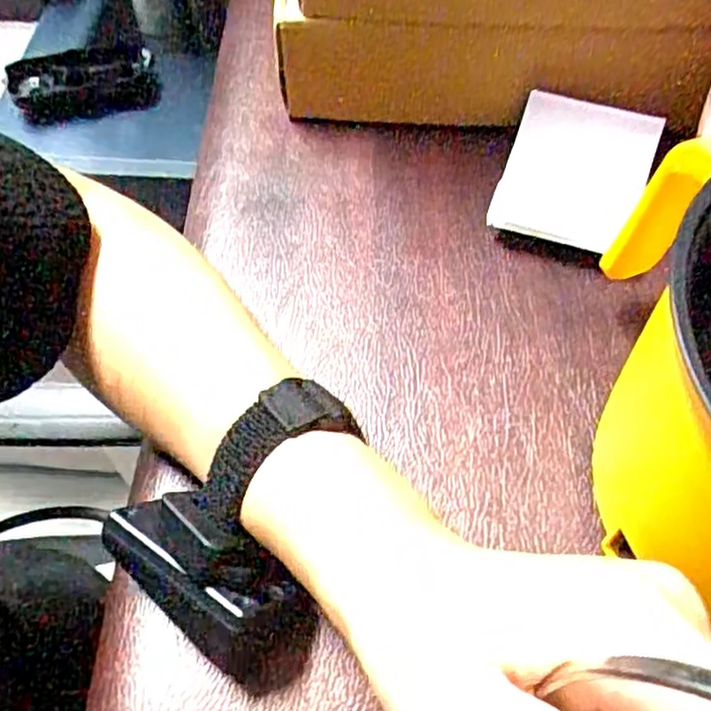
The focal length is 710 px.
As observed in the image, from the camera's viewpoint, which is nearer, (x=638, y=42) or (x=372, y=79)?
(x=372, y=79)

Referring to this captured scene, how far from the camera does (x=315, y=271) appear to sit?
1.201ft

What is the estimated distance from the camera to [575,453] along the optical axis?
307 mm

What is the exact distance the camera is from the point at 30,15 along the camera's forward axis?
25.18 inches

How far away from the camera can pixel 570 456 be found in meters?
0.306

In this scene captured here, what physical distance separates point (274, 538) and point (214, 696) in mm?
78

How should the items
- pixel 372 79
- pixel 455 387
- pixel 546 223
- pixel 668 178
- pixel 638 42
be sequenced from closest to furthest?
1. pixel 668 178
2. pixel 455 387
3. pixel 546 223
4. pixel 372 79
5. pixel 638 42

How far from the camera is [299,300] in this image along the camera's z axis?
0.355 metres

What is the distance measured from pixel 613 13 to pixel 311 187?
0.915 feet

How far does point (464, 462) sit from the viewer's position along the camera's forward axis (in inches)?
12.02

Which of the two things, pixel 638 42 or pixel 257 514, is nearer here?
pixel 257 514

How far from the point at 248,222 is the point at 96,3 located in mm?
343

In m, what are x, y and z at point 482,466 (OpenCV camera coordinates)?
(0.055, 0.048, 0.304)

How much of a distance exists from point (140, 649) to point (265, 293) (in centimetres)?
17.3

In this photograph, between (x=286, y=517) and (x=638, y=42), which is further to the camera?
(x=638, y=42)

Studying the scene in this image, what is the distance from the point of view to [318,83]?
45.2 centimetres

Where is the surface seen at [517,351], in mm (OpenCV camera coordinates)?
(79, -2, 342)

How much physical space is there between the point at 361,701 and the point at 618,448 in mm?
136

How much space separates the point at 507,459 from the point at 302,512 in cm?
11.8

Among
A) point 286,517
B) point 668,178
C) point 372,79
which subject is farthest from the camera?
point 372,79

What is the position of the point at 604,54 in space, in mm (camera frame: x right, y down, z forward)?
(191, -230, 540)

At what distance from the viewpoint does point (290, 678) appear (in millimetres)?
259

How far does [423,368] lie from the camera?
1.097 feet
